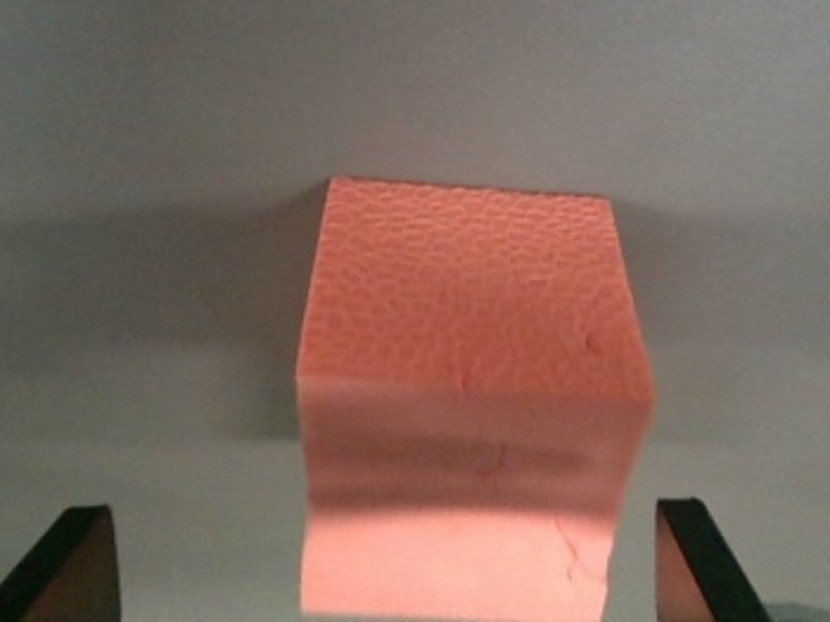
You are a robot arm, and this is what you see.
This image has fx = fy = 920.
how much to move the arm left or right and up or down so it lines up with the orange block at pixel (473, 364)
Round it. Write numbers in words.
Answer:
Right: one centimetre; up: three centimetres.
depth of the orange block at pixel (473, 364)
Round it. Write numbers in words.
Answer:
Fifteen centimetres.
